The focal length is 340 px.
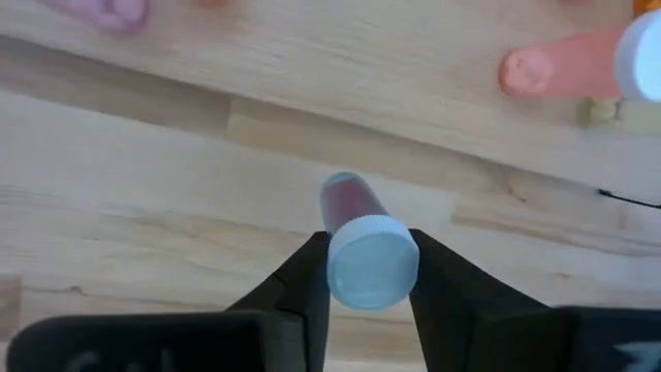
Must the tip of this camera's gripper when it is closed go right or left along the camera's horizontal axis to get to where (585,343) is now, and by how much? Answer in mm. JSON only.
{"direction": "right", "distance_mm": 17}

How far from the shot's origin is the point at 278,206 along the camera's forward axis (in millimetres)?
193

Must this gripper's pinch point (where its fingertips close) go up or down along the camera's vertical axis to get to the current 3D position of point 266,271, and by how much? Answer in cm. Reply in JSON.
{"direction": "down", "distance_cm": 3.0}

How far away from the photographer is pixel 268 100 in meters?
0.134

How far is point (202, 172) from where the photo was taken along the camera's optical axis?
0.179 m

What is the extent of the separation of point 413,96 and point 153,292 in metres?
0.175

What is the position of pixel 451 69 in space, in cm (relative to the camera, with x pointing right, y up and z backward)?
(5.3, 5.3, -14.8)

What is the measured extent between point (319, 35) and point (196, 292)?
0.155m

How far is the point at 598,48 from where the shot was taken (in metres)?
0.111

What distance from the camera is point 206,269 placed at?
7.57 inches

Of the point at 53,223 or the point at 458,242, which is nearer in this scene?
the point at 53,223

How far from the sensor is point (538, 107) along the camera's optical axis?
0.163 metres

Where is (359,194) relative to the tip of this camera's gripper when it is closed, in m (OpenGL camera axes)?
(-0.001, 0.017, -0.005)

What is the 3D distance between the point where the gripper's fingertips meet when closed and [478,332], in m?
0.056

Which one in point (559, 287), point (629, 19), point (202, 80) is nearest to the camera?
point (202, 80)

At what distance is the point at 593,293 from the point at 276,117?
28.9 cm

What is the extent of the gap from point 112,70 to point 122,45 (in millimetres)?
51

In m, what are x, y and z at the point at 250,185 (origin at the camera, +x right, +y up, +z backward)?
(-0.046, 0.002, -0.186)

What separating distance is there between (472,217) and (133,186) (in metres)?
0.206

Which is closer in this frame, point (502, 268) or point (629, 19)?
point (629, 19)

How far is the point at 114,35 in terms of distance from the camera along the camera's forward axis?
11.6cm

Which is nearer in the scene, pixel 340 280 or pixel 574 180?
pixel 340 280

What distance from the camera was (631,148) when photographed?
183 millimetres

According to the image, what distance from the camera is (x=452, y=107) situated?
153 millimetres

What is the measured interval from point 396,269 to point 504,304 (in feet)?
0.095

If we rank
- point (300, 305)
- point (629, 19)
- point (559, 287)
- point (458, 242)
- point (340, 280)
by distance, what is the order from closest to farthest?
point (300, 305), point (340, 280), point (629, 19), point (458, 242), point (559, 287)

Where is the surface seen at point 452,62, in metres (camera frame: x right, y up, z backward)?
(0.053, 0.056, -0.148)
